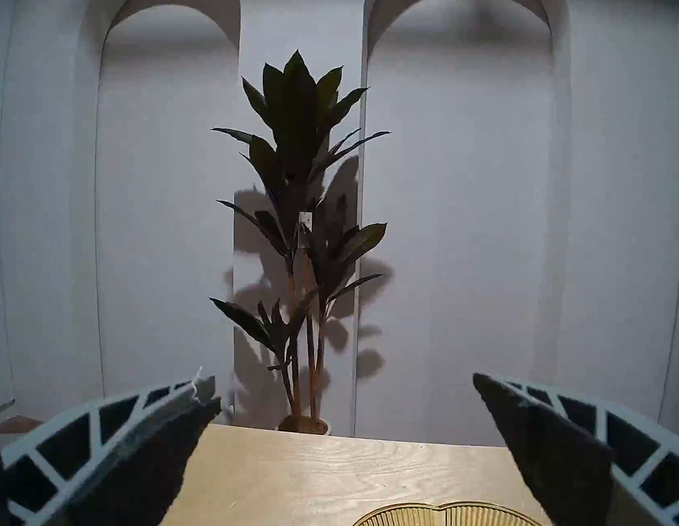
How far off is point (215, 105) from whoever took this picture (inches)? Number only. 68.3
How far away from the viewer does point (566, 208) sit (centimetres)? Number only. 142.7
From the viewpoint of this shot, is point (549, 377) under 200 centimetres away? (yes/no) Yes
